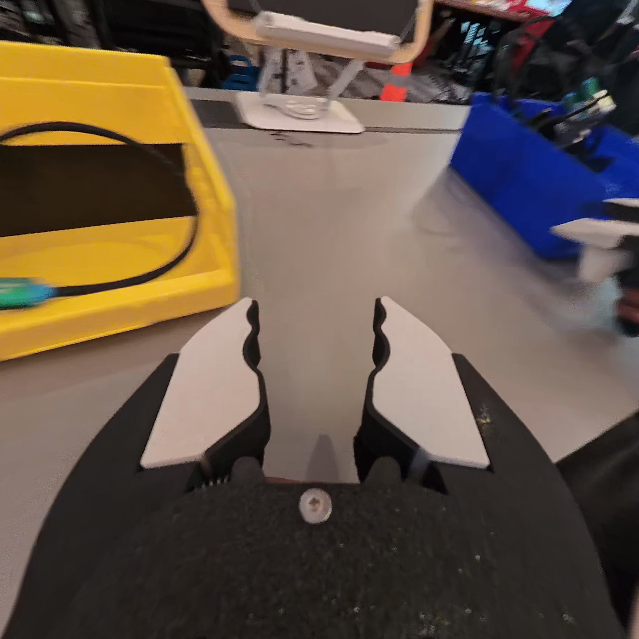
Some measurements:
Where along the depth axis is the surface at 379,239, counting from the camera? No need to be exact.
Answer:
34 centimeters
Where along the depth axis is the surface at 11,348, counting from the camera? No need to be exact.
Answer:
16 centimeters
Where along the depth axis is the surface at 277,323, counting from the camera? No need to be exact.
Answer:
24 centimeters
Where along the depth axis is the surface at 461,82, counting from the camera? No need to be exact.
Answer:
383 centimeters
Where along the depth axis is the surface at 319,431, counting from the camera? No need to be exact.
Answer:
19 centimeters
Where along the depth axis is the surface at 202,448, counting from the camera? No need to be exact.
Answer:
6 centimeters
